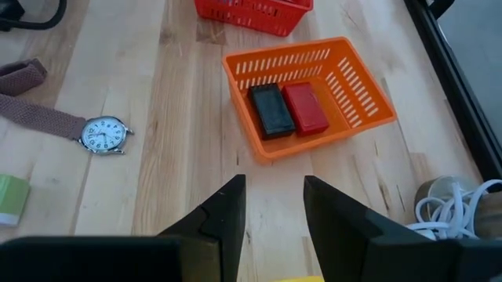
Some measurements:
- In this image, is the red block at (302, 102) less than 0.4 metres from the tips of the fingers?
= Yes
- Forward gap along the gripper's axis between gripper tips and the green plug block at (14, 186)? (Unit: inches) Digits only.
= 3.0
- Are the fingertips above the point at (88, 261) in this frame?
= Yes
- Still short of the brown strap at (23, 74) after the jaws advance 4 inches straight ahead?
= Yes
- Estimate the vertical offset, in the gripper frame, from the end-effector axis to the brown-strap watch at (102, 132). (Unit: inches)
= down by 0.8
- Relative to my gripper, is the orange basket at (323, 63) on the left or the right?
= right
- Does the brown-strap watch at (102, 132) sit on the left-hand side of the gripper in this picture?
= Yes
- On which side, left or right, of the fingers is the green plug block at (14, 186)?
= left
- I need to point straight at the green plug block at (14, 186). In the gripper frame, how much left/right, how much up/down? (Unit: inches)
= left by 7.6; down by 1.8
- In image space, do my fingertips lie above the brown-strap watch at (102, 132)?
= No
